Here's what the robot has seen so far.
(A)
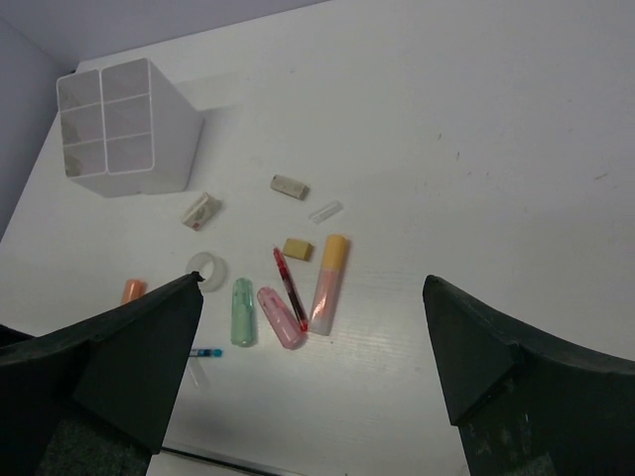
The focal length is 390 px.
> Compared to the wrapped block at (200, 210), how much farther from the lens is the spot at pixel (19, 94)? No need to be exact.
261 millimetres.
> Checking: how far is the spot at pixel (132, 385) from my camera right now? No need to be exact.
98 millimetres.
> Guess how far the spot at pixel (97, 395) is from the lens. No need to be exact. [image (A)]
84 millimetres.
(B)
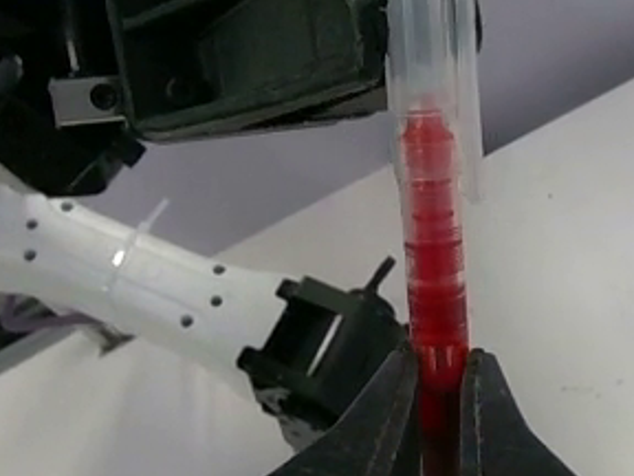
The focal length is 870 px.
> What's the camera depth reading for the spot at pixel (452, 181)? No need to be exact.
128 millimetres.
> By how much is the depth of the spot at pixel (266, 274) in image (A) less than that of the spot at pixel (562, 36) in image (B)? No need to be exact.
221 millimetres.
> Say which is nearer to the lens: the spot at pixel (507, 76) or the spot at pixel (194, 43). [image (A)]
The spot at pixel (507, 76).
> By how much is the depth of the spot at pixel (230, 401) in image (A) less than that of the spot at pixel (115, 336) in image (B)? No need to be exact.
384 millimetres.
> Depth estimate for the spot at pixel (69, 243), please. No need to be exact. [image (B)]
519 millimetres.
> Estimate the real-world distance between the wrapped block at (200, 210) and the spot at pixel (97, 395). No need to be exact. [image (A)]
488 millimetres.
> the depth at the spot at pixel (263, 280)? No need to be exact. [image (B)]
502 millimetres.
